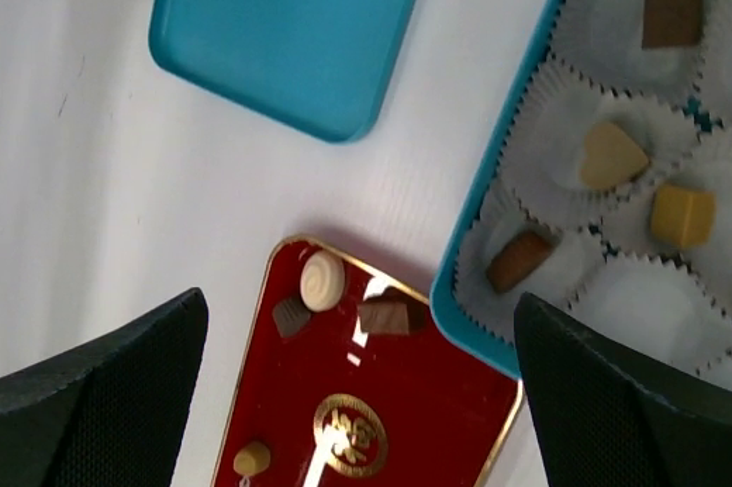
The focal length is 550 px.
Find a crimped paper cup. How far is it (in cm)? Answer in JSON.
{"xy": [562, 106], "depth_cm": 24.8}
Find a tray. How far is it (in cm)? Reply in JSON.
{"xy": [441, 411], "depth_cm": 31.5}
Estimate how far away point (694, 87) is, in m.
0.210
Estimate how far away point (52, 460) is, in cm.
7.5
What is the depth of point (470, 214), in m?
0.245
